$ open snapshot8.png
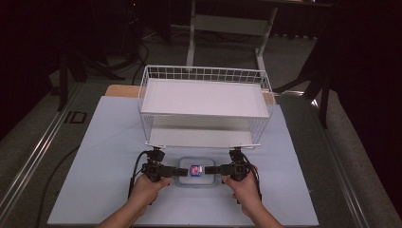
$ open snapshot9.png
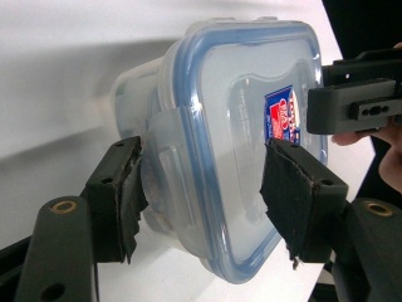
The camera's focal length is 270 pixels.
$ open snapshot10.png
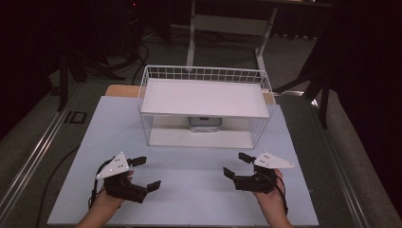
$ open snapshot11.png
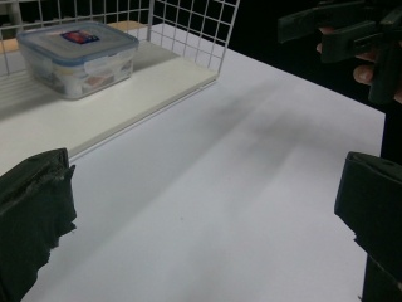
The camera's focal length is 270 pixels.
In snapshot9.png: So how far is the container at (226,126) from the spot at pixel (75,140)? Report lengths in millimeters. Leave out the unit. 66
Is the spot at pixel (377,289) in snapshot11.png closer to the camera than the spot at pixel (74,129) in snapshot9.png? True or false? True
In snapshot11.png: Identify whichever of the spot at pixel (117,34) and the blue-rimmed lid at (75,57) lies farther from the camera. spot at pixel (117,34)
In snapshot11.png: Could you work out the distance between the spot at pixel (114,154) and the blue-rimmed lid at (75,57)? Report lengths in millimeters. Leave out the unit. 108
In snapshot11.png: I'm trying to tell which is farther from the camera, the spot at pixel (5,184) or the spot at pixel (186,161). spot at pixel (186,161)
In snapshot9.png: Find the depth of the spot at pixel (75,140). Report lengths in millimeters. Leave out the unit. 114
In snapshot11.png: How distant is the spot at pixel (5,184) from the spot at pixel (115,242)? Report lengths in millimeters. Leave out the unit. 149
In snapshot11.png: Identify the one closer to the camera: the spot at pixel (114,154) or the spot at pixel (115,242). spot at pixel (115,242)
